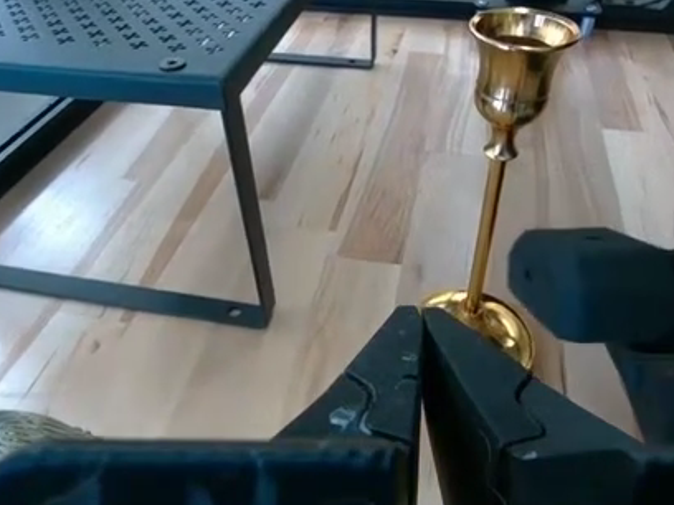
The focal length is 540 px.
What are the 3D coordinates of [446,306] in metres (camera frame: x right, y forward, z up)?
(0.056, 0.270, -0.027)

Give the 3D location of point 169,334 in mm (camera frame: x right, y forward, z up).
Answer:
(-85, 281, -42)

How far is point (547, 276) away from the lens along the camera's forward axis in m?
0.164

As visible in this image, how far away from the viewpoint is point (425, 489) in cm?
21.5

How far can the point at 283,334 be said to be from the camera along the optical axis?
27.7 centimetres

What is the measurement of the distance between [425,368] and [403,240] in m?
0.237

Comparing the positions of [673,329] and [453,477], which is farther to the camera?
[673,329]

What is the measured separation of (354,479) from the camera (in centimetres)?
3.5

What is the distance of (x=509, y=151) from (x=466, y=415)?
128 millimetres

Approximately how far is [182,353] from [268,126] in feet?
0.711

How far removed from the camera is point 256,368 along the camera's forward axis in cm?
26.3

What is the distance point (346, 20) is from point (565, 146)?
0.299 m

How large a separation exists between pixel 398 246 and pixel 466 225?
0.154ft

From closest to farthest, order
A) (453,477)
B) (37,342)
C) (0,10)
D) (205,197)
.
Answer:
(453,477) < (0,10) < (37,342) < (205,197)

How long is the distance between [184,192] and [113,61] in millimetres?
169

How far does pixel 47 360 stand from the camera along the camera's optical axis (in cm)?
27.4

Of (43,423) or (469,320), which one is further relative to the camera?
(469,320)

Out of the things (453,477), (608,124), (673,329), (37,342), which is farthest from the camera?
(608,124)

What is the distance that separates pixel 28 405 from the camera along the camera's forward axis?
0.840 feet

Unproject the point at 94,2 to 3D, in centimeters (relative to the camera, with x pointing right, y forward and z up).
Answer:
(-11.1, 25.1, 11.5)

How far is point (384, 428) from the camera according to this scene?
6.1cm

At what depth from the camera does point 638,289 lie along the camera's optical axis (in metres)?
0.159

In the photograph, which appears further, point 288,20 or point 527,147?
point 527,147
